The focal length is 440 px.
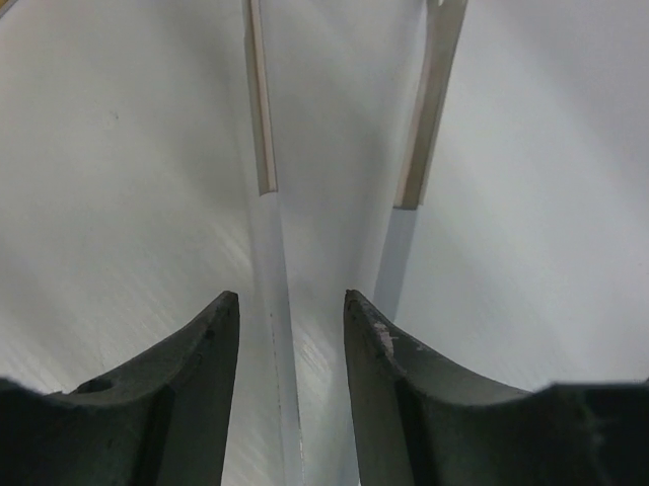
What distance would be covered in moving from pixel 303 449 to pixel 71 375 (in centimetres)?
9.4

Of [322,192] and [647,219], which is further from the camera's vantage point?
[647,219]

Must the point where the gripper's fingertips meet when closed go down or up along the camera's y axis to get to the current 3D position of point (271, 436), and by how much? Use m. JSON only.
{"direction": "down", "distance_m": 0.059}

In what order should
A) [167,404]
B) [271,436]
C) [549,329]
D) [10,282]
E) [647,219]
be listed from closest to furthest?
[167,404] → [10,282] → [271,436] → [549,329] → [647,219]

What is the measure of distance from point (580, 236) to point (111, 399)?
0.228m

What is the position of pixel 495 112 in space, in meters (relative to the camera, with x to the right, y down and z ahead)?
(0.080, -0.061, 0.211)

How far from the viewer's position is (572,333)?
220 millimetres

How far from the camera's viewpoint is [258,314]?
173 millimetres

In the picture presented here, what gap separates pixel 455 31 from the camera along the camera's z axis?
8.11 inches

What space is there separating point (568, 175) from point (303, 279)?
144 millimetres

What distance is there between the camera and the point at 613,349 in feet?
0.747

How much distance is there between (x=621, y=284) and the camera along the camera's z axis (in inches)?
9.08

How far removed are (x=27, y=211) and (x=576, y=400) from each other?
17.1 cm

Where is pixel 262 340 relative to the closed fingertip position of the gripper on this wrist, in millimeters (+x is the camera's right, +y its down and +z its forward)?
(-13, 20, 25)

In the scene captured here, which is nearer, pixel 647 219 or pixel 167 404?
pixel 167 404

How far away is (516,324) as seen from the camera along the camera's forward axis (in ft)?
0.691

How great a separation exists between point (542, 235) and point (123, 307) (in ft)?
0.625

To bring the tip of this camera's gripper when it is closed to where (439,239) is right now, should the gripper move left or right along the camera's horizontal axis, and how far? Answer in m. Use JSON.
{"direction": "right", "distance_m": 0.063}

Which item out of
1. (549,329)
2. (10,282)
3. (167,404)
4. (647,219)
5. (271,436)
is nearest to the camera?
(167,404)

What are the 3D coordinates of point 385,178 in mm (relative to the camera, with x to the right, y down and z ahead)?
(26, -28, 192)

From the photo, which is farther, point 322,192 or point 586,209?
point 586,209

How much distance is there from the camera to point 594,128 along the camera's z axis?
0.752 ft

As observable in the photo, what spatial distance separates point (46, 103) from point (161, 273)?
0.075 metres

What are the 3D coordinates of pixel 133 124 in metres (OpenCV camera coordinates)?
(-0.073, -0.045, 0.161)

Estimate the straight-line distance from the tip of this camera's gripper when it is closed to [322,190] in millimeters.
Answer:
55

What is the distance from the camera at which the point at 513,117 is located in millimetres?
214

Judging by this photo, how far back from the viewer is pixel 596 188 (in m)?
0.228
